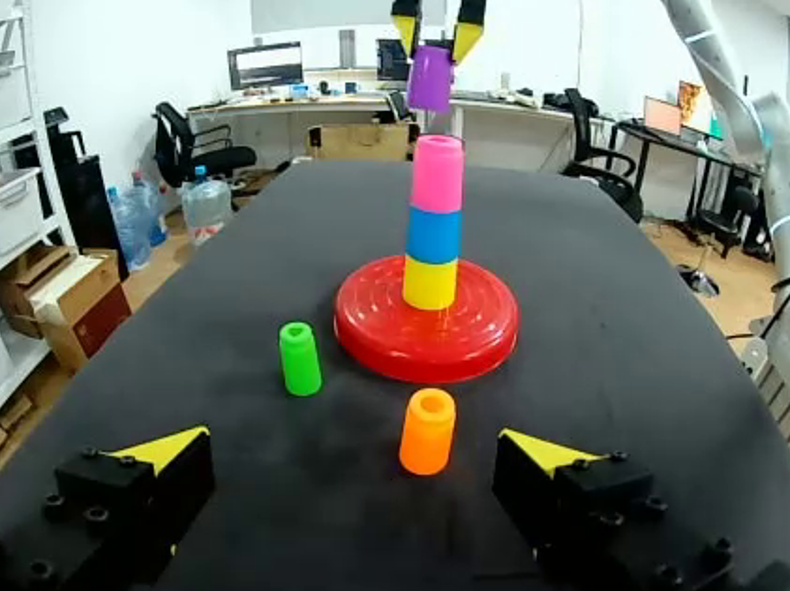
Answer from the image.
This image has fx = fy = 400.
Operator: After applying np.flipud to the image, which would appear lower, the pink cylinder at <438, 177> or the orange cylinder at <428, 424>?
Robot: the pink cylinder
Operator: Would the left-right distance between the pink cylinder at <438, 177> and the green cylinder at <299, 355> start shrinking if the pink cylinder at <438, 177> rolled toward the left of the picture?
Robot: yes
